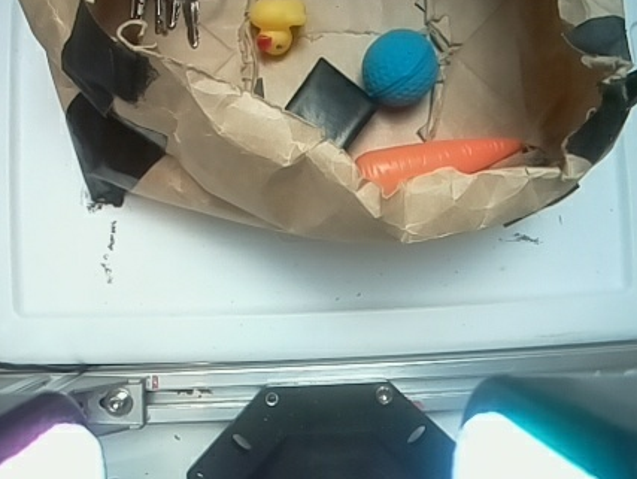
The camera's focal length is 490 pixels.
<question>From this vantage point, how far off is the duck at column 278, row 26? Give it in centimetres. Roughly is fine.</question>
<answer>The duck at column 278, row 26 sits about 27cm away.</answer>
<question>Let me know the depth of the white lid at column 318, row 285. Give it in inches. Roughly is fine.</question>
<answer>It's 11in away.</answer>
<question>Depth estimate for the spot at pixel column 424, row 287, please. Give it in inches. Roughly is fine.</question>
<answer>Roughly 11in.</answer>
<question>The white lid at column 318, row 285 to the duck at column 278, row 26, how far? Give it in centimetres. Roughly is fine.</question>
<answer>I'd say 14cm.</answer>
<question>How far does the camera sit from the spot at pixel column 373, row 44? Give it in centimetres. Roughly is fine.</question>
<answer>Roughly 27cm from the viewpoint.</answer>
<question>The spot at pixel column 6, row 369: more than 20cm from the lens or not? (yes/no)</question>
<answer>Yes.</answer>
